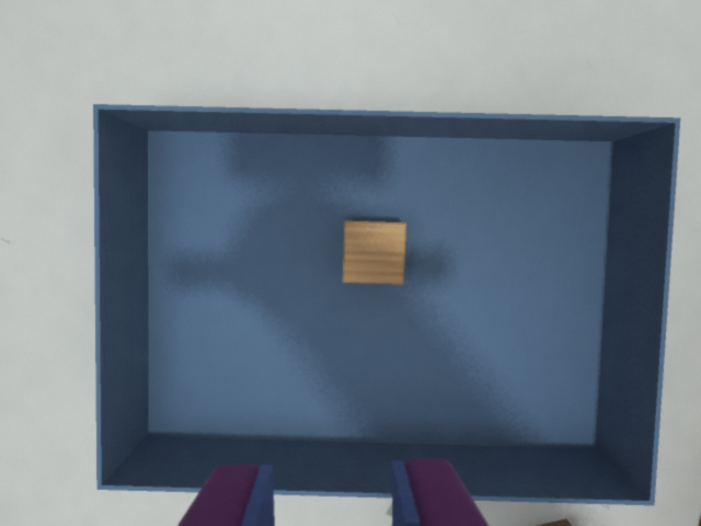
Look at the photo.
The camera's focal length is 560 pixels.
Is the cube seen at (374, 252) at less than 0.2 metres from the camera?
No

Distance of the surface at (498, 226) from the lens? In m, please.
Approximately 0.286 metres

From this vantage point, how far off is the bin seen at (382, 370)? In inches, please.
Approximately 11.5 inches

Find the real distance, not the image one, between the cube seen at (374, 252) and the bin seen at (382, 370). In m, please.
Approximately 0.069 metres

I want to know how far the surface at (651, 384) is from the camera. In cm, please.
Approximately 24.1 centimetres

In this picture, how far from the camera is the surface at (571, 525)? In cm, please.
Approximately 29.4 centimetres

